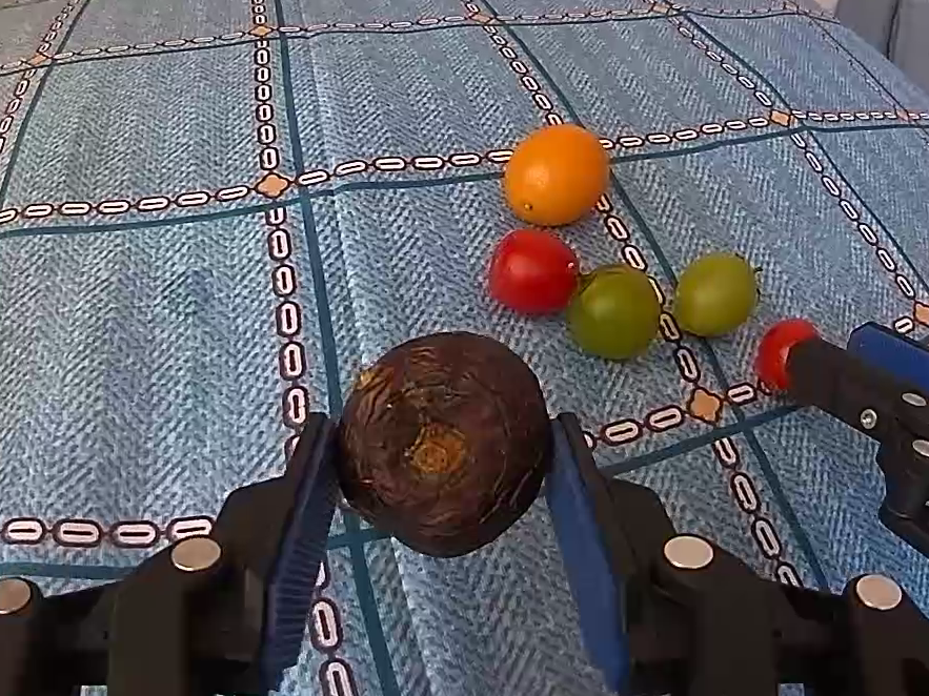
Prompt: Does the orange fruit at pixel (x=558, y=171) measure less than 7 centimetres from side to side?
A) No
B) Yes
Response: B)

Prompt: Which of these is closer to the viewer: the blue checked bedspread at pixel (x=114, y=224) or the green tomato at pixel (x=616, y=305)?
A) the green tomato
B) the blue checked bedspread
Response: A)

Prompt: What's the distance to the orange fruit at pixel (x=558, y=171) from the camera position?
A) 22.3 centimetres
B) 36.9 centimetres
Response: A)

